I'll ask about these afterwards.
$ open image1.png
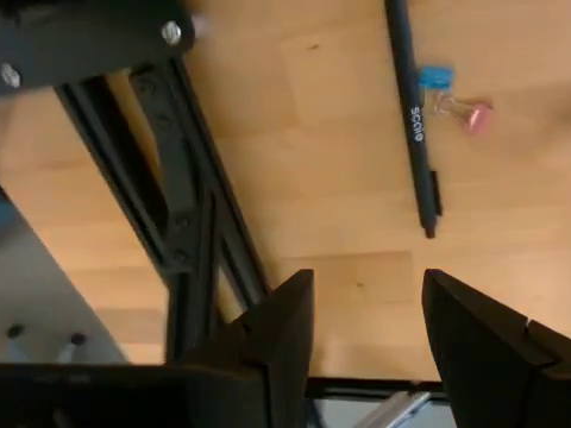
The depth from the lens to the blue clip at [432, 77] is 6.5 inches.
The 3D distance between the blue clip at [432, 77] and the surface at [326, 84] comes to 1.9 inches.
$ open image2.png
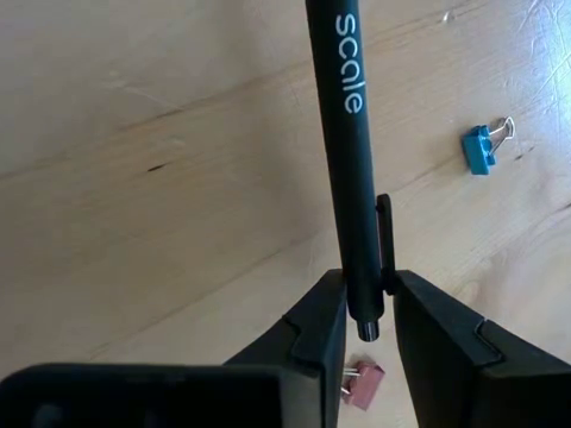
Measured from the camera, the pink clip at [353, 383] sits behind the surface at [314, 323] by 2.9 inches.
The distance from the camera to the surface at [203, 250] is 4.4 inches.
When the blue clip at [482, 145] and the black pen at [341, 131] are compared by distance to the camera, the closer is the black pen.
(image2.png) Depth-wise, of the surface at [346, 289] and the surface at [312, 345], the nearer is the surface at [312, 345].
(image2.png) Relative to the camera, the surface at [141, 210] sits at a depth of 4.1 inches.
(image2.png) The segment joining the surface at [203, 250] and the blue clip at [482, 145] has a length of 4.3 inches.
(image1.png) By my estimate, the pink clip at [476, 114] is 6.7 inches from the camera.
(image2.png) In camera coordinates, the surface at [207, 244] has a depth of 4.5 inches.
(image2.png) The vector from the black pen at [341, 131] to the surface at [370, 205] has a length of 0.8 inches.
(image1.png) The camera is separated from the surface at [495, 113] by 6.6 inches.
